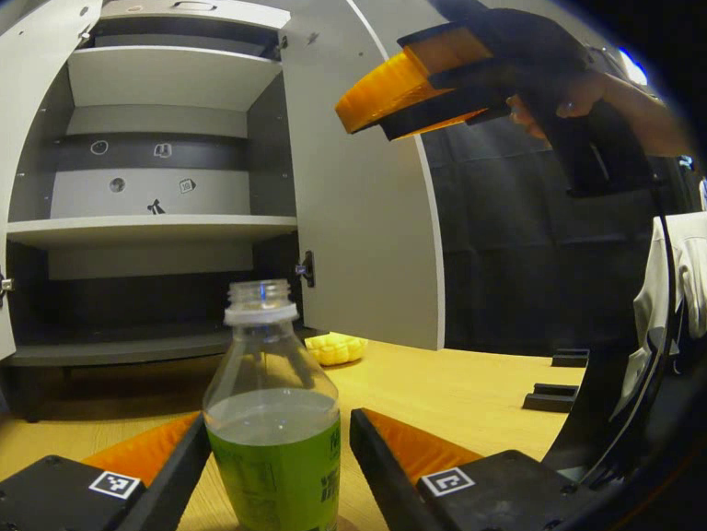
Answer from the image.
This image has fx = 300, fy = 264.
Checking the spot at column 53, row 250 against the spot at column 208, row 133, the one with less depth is the spot at column 53, row 250.
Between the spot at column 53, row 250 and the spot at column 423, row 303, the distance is 0.704 m.
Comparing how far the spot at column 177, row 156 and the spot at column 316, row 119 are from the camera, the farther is the spot at column 177, row 156.
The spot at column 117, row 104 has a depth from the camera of 0.468 m.
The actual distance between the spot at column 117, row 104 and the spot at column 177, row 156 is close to 0.265 m.
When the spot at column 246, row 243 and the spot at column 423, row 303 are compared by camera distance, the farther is the spot at column 246, row 243.
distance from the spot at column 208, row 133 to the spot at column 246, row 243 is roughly 0.366 m
